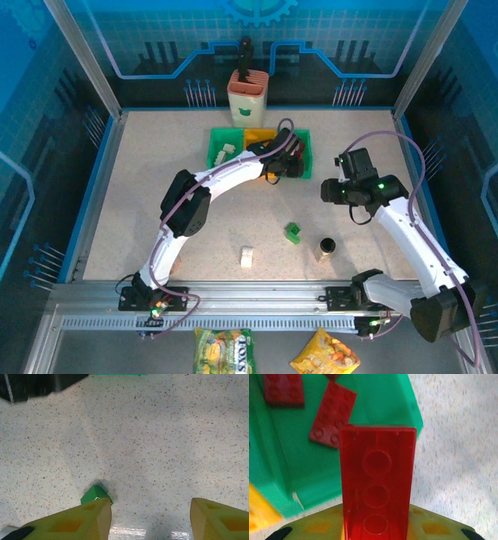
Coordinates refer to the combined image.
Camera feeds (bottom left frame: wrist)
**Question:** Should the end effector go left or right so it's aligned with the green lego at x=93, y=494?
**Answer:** Left.

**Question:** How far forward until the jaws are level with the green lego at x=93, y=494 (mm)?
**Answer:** 126 mm.

